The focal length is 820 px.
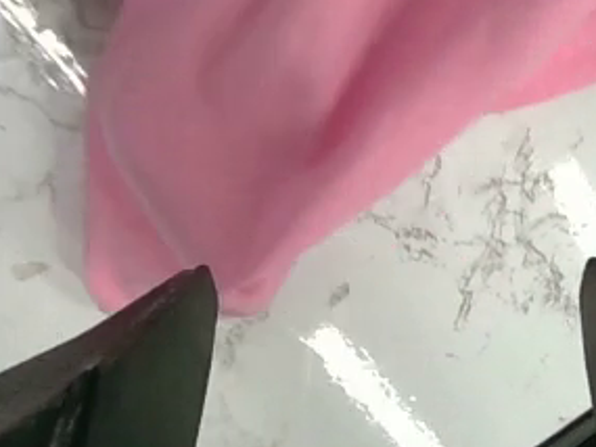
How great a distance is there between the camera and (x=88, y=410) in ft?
0.317

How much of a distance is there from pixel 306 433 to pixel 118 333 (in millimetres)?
231

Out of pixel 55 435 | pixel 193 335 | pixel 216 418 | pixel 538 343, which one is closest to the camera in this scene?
pixel 55 435

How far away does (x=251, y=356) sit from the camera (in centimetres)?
30.7

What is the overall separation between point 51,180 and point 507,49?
14.1 cm

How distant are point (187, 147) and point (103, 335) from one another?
0.347ft

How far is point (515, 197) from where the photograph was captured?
29.9 cm

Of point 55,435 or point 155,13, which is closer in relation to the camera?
point 55,435

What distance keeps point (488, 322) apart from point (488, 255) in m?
0.033

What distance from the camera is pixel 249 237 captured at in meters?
0.205

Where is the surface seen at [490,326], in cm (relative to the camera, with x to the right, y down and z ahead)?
(7.8, 4.2, 32.8)

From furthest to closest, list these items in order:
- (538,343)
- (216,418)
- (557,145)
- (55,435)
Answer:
1. (538,343)
2. (216,418)
3. (557,145)
4. (55,435)

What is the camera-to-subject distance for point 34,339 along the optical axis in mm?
283

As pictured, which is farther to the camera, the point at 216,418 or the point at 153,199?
the point at 216,418

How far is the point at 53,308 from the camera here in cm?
27.8

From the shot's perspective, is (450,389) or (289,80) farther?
(450,389)

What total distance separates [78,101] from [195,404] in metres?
0.130

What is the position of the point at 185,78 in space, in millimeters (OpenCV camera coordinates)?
(-28, -38, 214)

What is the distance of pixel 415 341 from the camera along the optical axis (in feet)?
1.058

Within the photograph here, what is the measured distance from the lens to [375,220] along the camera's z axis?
0.290 m

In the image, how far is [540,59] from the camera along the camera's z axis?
210 mm

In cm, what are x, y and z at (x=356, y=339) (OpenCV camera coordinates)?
(2.3, 4.4, 31.5)
